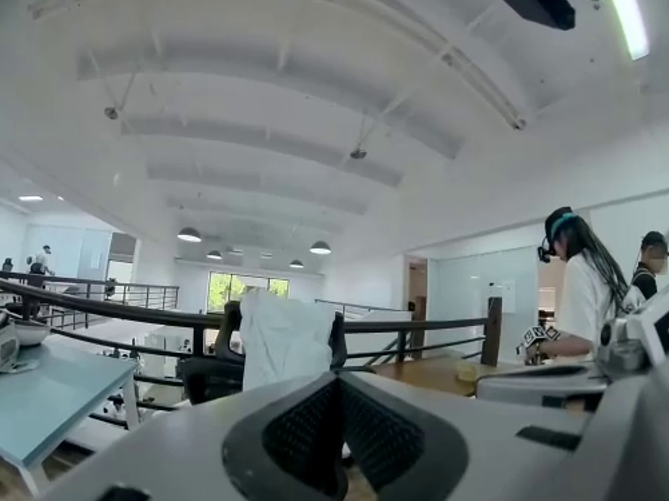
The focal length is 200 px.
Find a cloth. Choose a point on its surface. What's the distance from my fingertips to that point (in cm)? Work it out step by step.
Where the fingertips would meet: pixel (348, 362), depth ≈ 11.0 cm
Cloth: pixel (285, 333), depth ≈ 35.0 cm
Ahead = object depth - fingertip depth = 35.0 - 11.0 = 24.0 cm
Right of the fingertips ≈ -9.8 cm
Down from the fingertips ≈ 6.1 cm
Distance = √(ahead² + right² + down²) = √(24.0² + (-9.8)² + 6.1²) = 26.6 cm
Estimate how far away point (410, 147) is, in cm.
296.0
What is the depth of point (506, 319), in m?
3.47
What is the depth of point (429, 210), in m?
3.29
